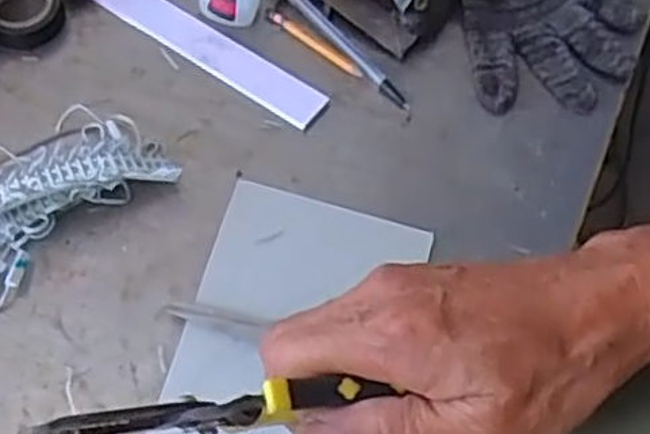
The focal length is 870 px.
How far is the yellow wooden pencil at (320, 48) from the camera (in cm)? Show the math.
Edge pixels: (269, 12), (362, 75)
Physical size across the view ≈ 8.2 cm
Apparent size = sqrt((362 - 269)^2 + (75 - 12)^2) = 112 px
Depth = focal length * physical size / apparent size = 870 * 8.2 / 112 = 63.7 cm
